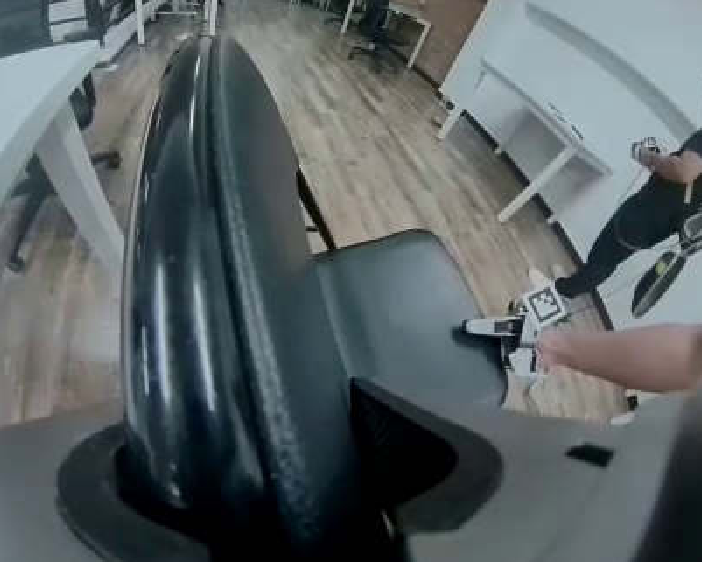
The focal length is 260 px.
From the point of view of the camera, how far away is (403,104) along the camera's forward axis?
2.356 metres

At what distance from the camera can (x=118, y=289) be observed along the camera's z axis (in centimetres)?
69.4

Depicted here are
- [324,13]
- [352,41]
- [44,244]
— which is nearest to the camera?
[44,244]

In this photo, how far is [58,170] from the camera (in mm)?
199

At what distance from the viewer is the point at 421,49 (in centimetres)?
312.5

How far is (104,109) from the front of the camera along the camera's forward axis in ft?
3.108

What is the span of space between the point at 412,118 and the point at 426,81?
5.745ft

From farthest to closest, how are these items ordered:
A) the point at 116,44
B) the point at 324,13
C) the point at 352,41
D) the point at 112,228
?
the point at 324,13 → the point at 352,41 → the point at 116,44 → the point at 112,228

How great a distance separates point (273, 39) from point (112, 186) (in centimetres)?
294.9

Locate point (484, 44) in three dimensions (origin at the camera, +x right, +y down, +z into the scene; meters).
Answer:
(1.643, -2.494, 2.231)

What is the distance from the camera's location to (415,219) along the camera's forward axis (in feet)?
4.778

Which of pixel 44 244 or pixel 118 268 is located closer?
pixel 118 268

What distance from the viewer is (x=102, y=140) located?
86.4 cm

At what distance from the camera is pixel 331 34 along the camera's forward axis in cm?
322.4

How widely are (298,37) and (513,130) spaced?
287.2 centimetres

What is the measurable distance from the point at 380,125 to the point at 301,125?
2.353 feet

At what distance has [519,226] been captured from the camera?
1970 millimetres

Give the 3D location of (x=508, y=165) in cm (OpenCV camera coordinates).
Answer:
(174.2, -117.1, 260.5)

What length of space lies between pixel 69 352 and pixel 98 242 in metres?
0.553

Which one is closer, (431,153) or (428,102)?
(431,153)

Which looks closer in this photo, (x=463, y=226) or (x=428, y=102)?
(x=463, y=226)

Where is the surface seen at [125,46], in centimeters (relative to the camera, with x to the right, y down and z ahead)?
(-199.8, -223.7, 130.4)

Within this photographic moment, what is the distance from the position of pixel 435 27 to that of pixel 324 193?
369.6 centimetres
